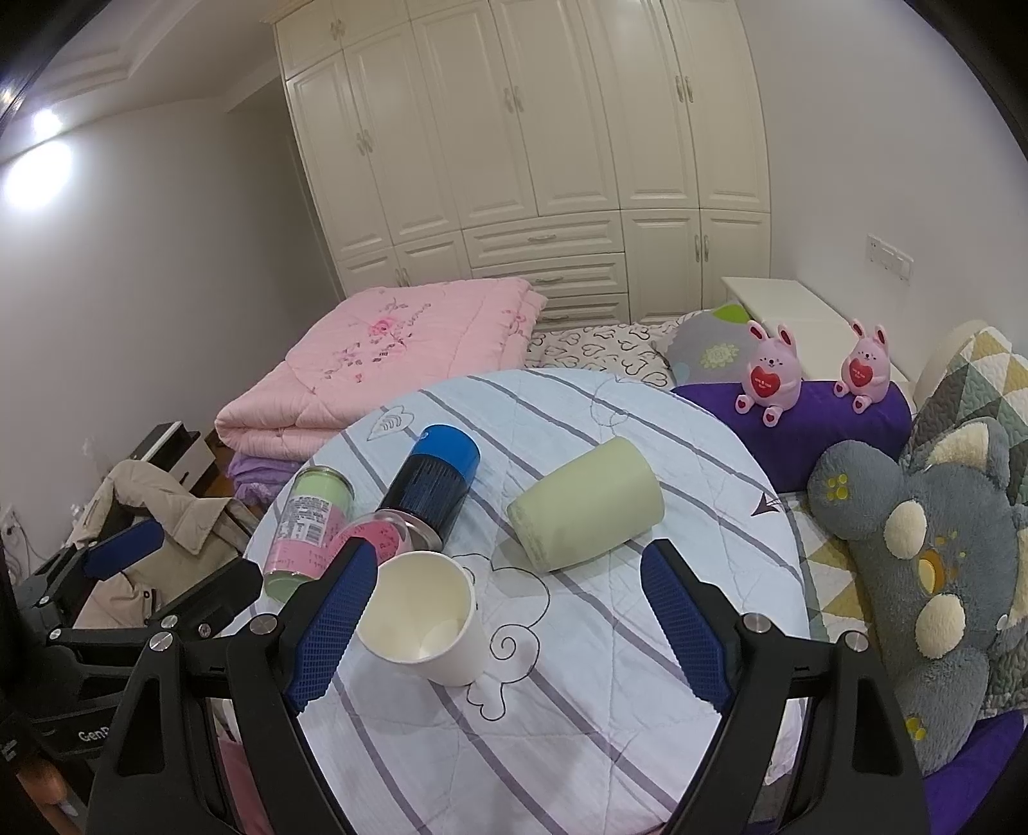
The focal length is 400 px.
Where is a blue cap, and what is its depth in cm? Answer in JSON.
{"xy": [444, 442], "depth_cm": 36.0}
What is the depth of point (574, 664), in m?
0.233
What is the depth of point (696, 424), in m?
0.392
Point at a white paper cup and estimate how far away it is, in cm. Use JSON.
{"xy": [419, 622], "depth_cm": 24.6}
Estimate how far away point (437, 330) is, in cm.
117.9
